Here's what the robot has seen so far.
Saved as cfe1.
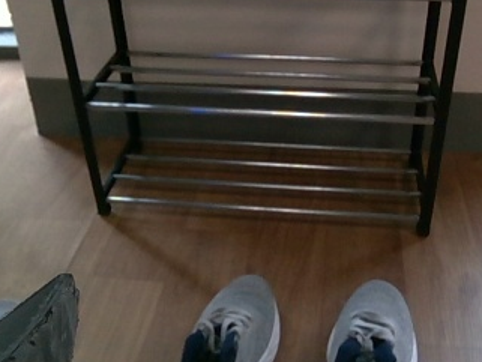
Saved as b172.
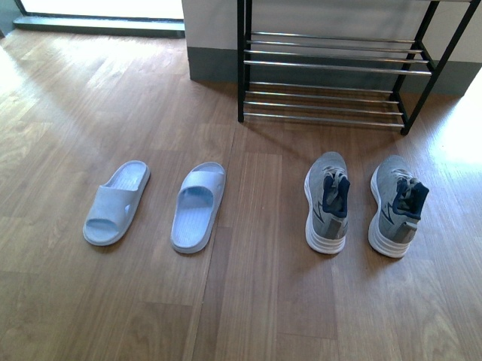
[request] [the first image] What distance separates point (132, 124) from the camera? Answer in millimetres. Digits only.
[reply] 1158
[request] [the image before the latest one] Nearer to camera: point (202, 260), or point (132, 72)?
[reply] point (202, 260)
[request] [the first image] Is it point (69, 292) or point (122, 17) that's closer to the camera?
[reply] point (69, 292)
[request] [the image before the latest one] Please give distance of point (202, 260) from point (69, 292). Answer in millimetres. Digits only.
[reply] 762
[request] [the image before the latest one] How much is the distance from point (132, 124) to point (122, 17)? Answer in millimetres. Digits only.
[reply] 211
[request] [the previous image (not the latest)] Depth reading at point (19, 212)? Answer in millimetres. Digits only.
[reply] 968
